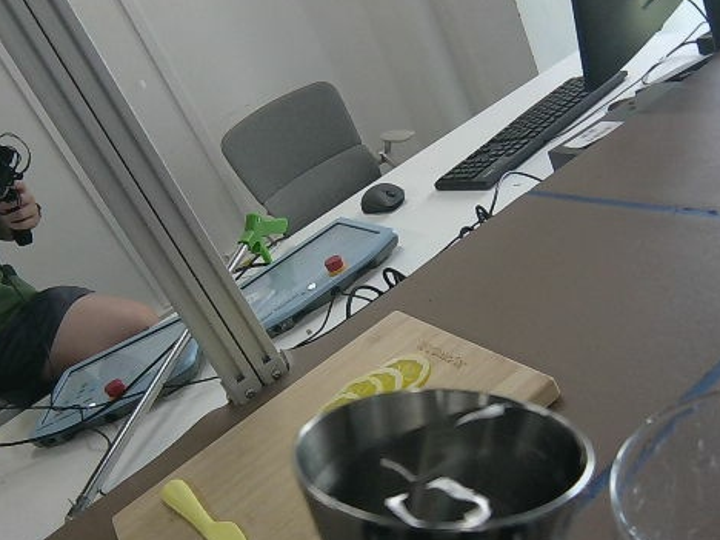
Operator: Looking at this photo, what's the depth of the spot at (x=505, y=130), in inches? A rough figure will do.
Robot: 57 inches.
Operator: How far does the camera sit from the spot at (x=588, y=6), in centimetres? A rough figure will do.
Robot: 96 centimetres.
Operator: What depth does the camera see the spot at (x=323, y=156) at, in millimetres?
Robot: 2412 millimetres.
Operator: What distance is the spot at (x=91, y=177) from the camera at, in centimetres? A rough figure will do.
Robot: 63 centimetres.
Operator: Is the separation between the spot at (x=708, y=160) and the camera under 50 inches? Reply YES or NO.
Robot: YES.
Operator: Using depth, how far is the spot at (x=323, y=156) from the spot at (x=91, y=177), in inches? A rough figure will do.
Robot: 71 inches.
